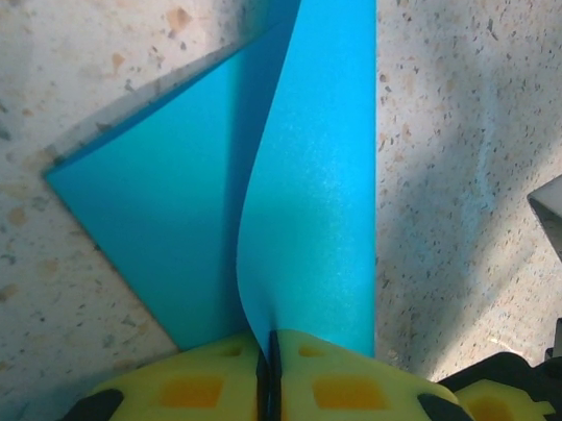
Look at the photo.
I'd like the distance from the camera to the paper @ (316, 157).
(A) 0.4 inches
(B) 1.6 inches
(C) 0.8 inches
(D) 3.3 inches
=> D
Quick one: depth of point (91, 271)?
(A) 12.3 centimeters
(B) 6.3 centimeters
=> B
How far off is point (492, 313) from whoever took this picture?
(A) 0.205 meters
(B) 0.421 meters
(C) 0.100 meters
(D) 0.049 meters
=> A
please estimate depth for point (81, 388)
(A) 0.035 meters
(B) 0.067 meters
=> B
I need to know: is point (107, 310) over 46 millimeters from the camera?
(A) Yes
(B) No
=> A
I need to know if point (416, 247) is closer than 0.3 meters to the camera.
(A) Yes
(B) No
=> A
